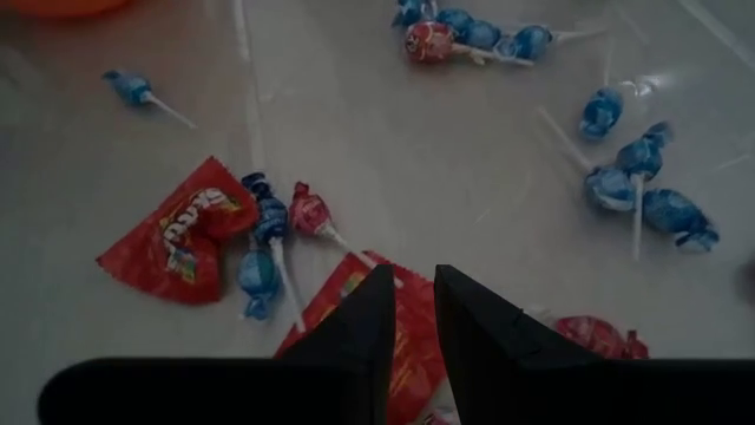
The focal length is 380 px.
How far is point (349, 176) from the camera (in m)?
0.228
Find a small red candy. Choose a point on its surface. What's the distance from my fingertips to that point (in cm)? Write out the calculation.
Where the fingertips would meet: at (417, 280), depth: about 10.9 cm
Small red candy: at (428, 43), depth: about 25.3 cm
Ahead = object depth - fingertip depth = 25.3 - 10.9 = 14.4 cm
Right of the fingertips: about 2.1 cm
Down from the fingertips: about -13.2 cm
Total distance = sqrt(ahead^2 + right^2 + down^2) = sqrt(14.4^2 + 2.1^2 + (-13.2)^2) = 19.6 cm
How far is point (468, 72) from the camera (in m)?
0.264
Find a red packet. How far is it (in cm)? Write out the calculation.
Position in the image: (161, 260)
Edges: (144, 291), (251, 195)
Span in the image = sqrt((251 - 144)^2 + (291 - 195)^2) = 144 px
Physical span: about 7.3 cm
Depth = focal length * physical span / span in the image = 380 * 7.3 / 144 = 19.3 cm
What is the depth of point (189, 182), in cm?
21.9
